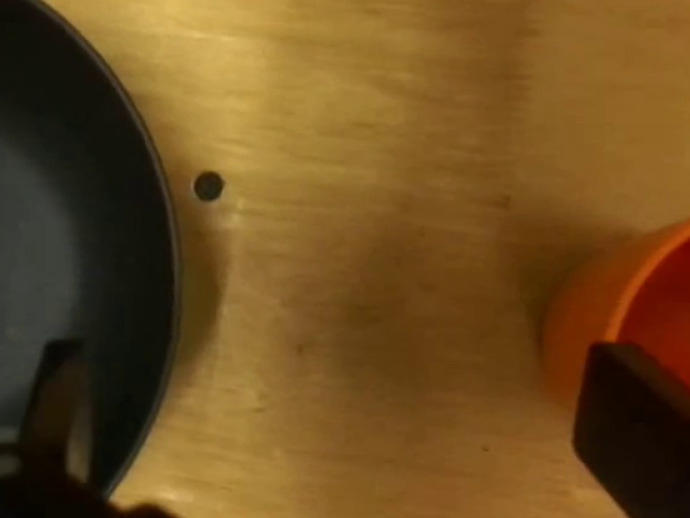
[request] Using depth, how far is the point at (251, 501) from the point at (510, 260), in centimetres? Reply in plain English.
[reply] The vector from the point at (251, 501) to the point at (510, 260) has a length of 10.8cm.
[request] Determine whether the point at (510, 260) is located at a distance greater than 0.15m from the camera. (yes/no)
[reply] yes
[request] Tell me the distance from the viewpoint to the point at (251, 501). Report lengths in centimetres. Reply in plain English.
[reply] Relative to the camera, the point at (251, 501) sits at a depth of 28.8cm.
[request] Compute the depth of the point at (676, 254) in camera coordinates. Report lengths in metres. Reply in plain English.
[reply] From where the picture was taken, the point at (676, 254) is about 0.290m away.
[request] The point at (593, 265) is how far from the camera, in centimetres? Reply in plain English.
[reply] Measured from the camera, the point at (593, 265) is 26.9cm away.
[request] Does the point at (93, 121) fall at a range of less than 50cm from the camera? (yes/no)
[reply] yes
